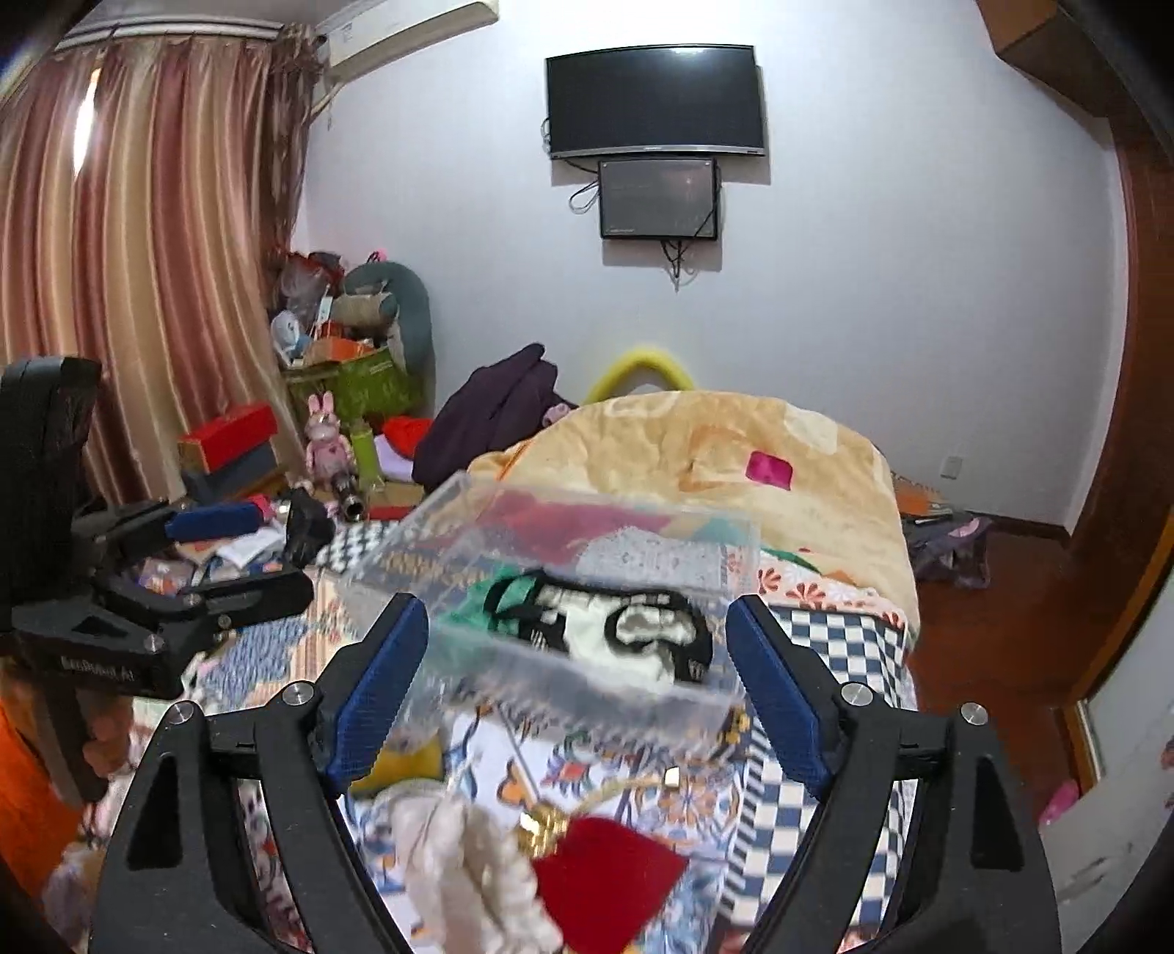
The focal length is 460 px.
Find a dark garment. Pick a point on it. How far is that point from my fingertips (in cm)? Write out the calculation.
Where the fingertips would meet: pixel (577, 611), depth ~ 12.9 cm
Dark garment: pixel (499, 409), depth ~ 97.5 cm
Forward = object depth - fingertip depth = 97.5 - 12.9 = 84.6 cm
Right of the fingertips ~ -16.4 cm
Down from the fingertips ~ -20.6 cm
Distance = sqrt(forward**2 + right**2 + down**2) = sqrt(84.6**2 + (-16.4)**2 + (-20.6)**2) = 88.6 cm
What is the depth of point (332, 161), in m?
1.516
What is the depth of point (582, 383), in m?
1.711
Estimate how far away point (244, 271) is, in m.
1.346
